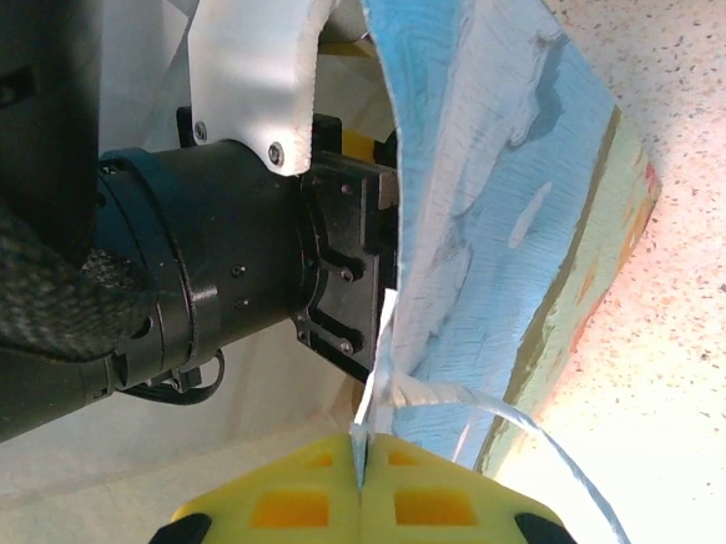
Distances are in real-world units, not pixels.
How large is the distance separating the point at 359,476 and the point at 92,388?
0.07 meters

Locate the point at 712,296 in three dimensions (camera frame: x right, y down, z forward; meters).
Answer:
(0.186, 0.013, 0.260)

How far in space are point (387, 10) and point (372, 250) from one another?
0.197 feet

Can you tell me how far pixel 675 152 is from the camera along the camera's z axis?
0.27m

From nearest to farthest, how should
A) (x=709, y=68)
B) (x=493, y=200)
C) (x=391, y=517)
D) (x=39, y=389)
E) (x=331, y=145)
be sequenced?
(x=391, y=517) < (x=39, y=389) < (x=493, y=200) < (x=331, y=145) < (x=709, y=68)

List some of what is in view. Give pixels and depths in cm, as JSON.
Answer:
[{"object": "paper bag", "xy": [502, 222], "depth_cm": 13.1}]

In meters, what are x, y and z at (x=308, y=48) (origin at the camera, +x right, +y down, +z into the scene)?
(-0.013, -0.053, 0.116)

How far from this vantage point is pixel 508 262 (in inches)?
5.51

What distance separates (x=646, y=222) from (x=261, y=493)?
272mm

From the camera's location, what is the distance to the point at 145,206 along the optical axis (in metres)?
0.11

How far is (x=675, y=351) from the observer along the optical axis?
27.0 centimetres

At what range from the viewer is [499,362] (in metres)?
0.15

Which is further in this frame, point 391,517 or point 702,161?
point 702,161

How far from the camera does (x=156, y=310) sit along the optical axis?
10.9cm

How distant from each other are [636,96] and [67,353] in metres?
0.30

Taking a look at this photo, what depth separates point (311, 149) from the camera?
13.8cm

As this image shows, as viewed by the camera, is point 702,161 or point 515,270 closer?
point 515,270

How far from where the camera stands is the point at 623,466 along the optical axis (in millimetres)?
285
